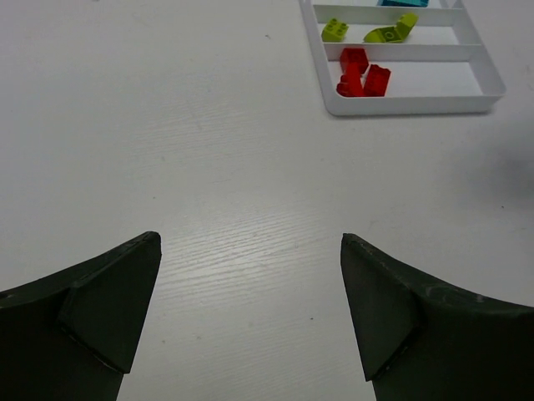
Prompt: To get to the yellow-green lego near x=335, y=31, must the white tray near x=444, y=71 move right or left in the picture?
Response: left

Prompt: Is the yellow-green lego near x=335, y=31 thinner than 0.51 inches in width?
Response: no

